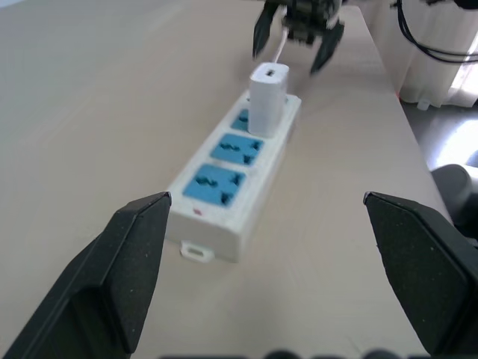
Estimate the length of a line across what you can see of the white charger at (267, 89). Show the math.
Real size ≈ 5.6 cm
Opposite edges: (263, 137), (270, 62)
Size in pixels = √((270 - 263)² + (137 - 62)²) = 75 px
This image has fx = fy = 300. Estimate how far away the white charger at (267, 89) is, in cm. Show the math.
Distance = focal length · real size / size in pixels = 300 · 5.6 / 75 = 22.4 cm
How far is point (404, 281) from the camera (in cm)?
8.0
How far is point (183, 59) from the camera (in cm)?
41.2
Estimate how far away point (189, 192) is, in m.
0.184
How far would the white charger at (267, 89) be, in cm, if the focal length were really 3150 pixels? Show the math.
Distance = focal length · real size / size in pixels = 3150 · 5.6 / 75 = 235.2 cm
